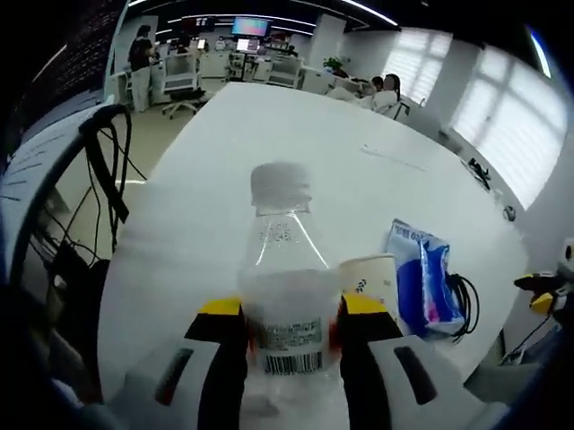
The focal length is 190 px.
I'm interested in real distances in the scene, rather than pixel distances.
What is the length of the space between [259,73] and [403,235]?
131.48 inches

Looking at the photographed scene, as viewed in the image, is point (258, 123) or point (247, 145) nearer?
point (247, 145)

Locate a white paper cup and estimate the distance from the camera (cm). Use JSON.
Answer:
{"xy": [372, 282], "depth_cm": 14.1}

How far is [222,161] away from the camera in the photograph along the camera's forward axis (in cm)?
30.1

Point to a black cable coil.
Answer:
(462, 300)

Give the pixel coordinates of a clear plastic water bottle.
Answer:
(280,269)

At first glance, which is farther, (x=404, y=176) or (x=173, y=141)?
(x=404, y=176)

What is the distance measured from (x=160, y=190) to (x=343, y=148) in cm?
40.4

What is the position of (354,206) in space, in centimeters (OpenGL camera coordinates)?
(10.1, 1.2, -29.9)

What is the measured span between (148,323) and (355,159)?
0.47 metres

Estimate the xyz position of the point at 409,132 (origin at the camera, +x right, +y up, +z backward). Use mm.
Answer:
(665, 467, -864)

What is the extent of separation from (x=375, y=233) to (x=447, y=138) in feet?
8.22

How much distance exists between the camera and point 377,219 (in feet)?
0.96

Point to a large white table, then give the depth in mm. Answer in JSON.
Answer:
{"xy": [269, 143], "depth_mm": 371}

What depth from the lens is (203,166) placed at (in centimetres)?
28.3

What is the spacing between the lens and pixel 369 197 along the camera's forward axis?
1.071 ft

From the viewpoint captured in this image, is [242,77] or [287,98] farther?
[242,77]

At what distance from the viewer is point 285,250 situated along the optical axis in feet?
0.24

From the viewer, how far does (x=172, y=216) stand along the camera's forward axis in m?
0.21

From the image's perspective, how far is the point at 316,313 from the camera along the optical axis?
0.07 m

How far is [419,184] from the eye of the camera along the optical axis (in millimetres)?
434
